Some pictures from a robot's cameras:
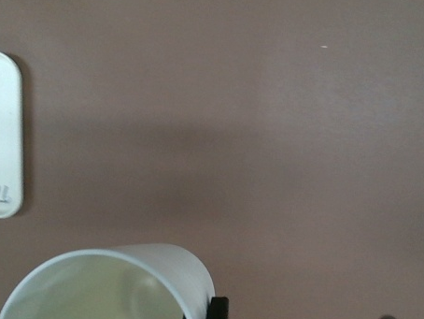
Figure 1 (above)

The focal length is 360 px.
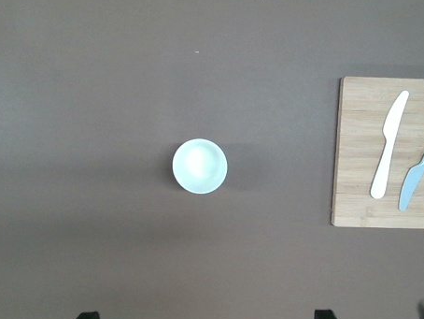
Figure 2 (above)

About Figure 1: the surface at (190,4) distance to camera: 447 millimetres
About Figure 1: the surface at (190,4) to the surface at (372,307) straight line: 447 millimetres
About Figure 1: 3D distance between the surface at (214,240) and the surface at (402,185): 248 millimetres
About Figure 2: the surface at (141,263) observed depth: 598 millimetres
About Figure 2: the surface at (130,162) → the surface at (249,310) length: 317 millimetres
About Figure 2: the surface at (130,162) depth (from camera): 590 millimetres
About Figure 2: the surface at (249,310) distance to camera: 596 millimetres
